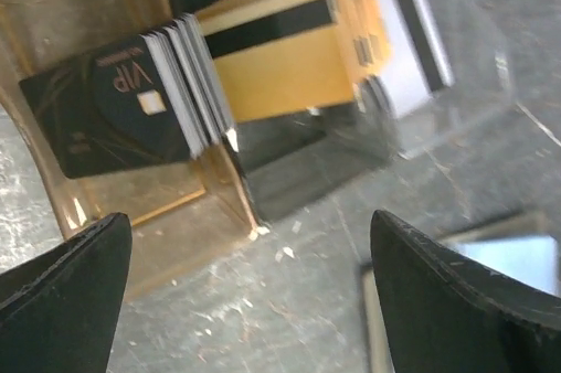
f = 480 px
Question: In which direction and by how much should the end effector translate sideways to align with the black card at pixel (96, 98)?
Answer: Left 6.7 cm

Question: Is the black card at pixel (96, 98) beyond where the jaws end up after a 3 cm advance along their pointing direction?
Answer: Yes

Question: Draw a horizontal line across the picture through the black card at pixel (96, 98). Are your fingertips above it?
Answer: No

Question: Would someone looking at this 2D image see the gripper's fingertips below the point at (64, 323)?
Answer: No

